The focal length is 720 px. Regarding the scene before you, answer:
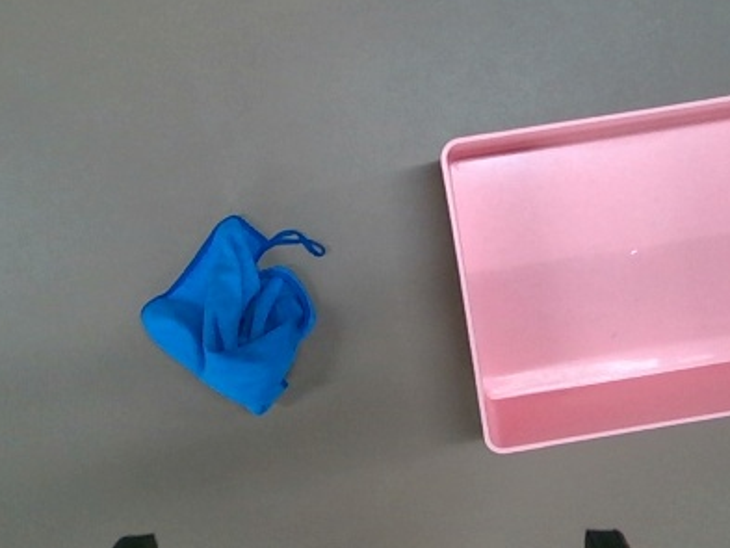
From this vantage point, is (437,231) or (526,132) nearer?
(526,132)

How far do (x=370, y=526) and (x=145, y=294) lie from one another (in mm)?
293

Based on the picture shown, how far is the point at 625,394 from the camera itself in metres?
0.601

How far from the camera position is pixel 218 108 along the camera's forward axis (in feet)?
2.046

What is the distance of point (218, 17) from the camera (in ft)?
2.011

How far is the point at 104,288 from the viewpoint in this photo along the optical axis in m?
0.652

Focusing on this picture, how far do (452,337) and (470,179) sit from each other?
140 millimetres

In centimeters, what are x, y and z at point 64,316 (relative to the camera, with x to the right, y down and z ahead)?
(-26.6, 3.8, 65.7)

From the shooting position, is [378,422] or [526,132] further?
[378,422]

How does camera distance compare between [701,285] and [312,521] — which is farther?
[312,521]

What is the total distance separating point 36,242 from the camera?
2.130ft

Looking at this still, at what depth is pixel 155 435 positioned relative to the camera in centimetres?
66.7

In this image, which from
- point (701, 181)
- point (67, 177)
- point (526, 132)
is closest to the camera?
point (526, 132)

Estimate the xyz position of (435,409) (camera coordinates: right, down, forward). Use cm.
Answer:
(6.4, 12.2, 64.5)

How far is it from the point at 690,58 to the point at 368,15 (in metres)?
0.274

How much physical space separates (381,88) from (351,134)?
46mm

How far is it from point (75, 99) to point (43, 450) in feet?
1.037

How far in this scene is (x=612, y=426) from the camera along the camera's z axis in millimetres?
553

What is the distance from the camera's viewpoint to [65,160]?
2.093ft

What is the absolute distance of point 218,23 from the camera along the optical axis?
0.613 metres

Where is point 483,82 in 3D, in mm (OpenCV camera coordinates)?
(101, -162, 604)

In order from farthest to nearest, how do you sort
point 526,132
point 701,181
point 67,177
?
point 67,177
point 701,181
point 526,132

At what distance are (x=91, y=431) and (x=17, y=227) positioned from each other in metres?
0.193
